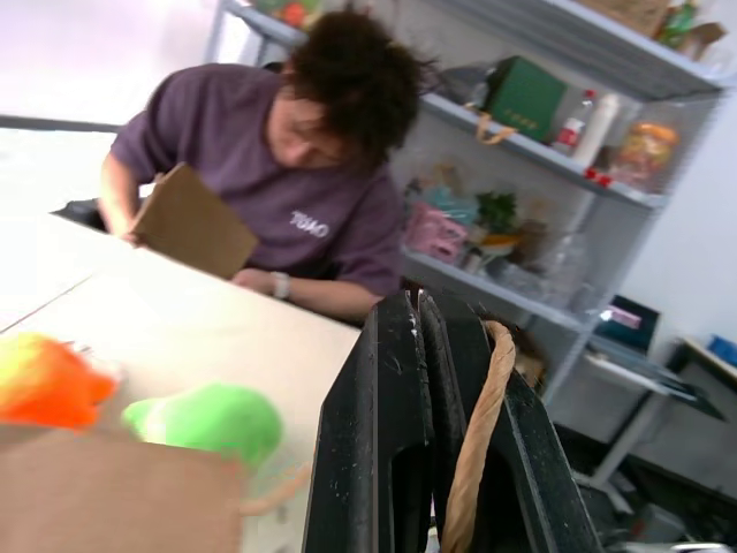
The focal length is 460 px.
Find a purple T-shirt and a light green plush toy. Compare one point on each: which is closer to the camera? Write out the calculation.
Purple T-shirt: pixel (326, 224), depth ≈ 91.0 cm
Light green plush toy: pixel (226, 419), depth ≈ 30.9 cm
Comparison: 30.9 < 91.0
Closer: light green plush toy
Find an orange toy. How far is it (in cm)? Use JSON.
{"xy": [50, 388], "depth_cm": 28.1}
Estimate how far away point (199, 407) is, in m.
0.31
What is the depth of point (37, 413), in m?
0.27
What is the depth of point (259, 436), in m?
0.33
